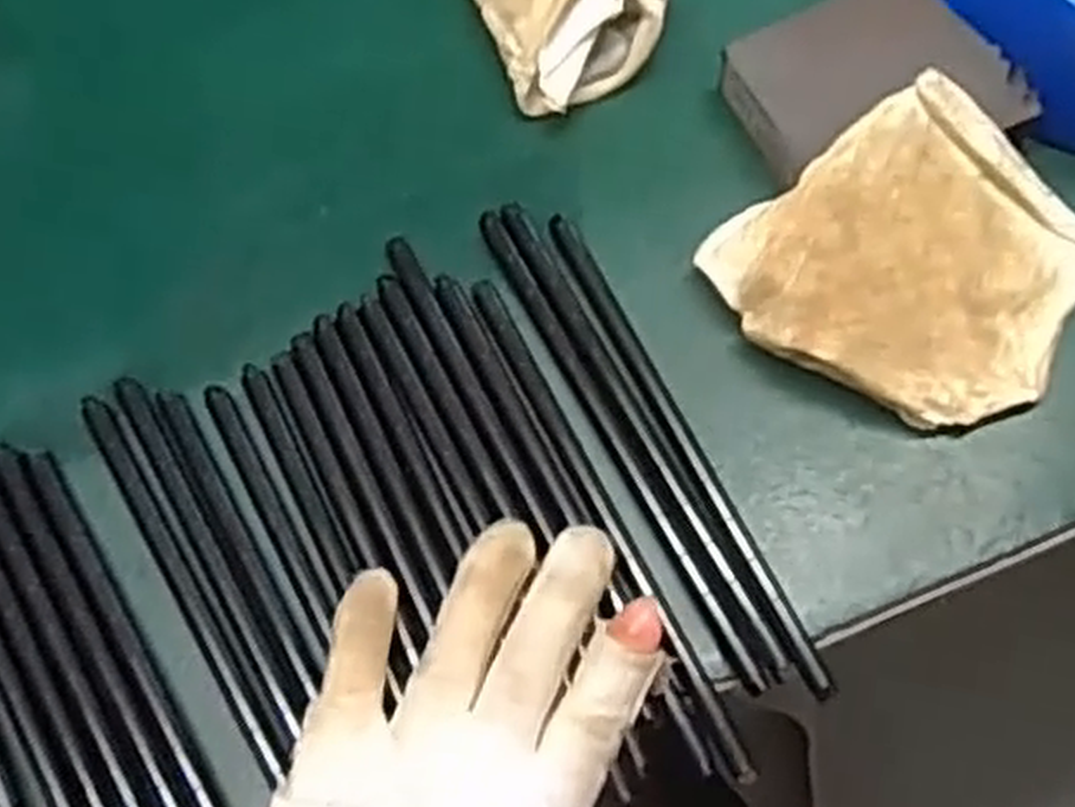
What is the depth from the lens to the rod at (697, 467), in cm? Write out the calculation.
Edges: (546, 220), (820, 704)
Physical span parallel to the image plane ~ 17.2 cm
Apparent span = sqrt((820 - 546)**2 + (704 - 220)**2) = 556 px
Focal length ~ 1240 px
Distance from the camera = focal length * physical span / apparent span = 1240 * 17.2 / 556 = 38.4 cm
